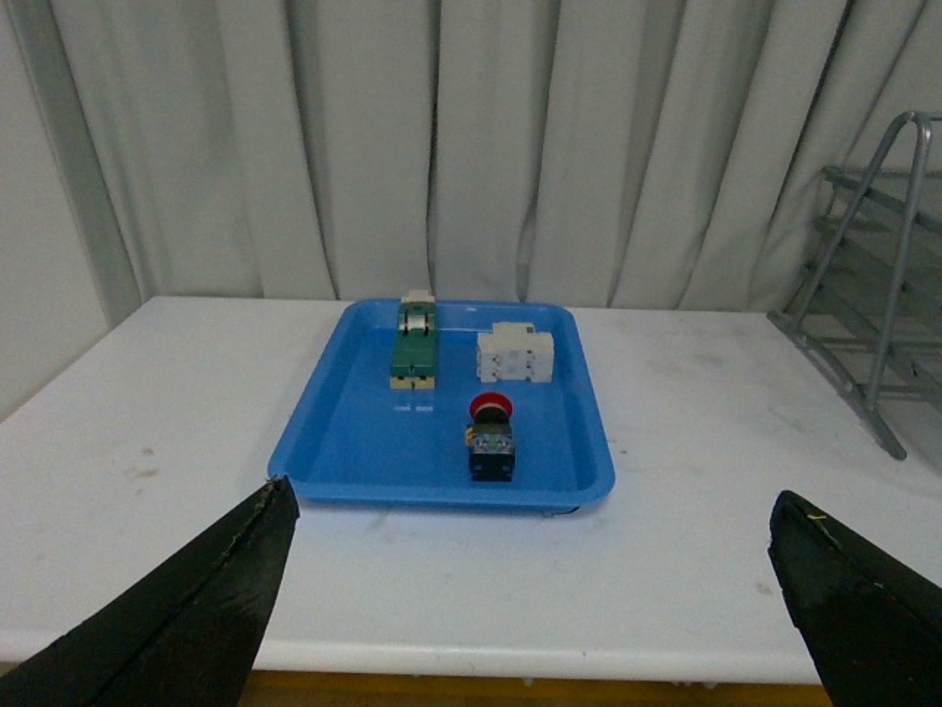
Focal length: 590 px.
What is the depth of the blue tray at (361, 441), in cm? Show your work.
Actual span ≈ 26.1 cm
Opposite edges: (300, 398), (596, 410)
Apparent span = √((596 − 300)² + (410 − 398)²) = 296 px
Depth = focal length × actual span ÷ apparent span = 590 × 26.1 ÷ 296 = 52.0 cm
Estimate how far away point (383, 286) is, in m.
0.753
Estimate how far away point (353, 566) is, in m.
0.402
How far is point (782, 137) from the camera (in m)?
0.623
